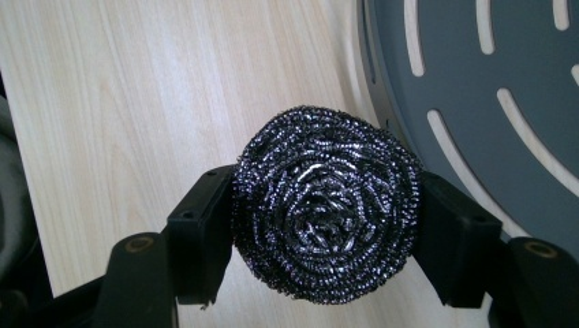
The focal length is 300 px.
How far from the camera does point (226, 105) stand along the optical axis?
0.186m

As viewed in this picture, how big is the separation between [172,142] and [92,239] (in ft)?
0.279

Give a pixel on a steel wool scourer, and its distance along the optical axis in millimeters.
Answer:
(327, 211), 66 millimeters

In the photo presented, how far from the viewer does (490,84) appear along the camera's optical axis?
0.169 m

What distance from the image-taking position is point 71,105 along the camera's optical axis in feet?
0.646

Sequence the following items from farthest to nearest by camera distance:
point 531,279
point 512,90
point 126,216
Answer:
1. point 126,216
2. point 512,90
3. point 531,279

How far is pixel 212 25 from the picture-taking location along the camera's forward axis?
18.7 centimetres

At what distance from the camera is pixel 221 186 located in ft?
0.256

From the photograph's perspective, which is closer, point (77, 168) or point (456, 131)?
point (456, 131)

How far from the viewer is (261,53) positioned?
7.23 inches

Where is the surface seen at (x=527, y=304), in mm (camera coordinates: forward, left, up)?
(50, -40, -24)

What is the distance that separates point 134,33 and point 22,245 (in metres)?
0.239

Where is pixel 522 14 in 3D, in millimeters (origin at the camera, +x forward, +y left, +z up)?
(167, -132, 84)

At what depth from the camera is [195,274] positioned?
0.065 m

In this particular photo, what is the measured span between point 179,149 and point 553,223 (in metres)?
0.223

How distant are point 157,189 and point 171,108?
0.053 meters

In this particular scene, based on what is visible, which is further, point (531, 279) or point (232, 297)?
point (232, 297)

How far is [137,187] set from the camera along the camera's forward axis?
0.192 meters
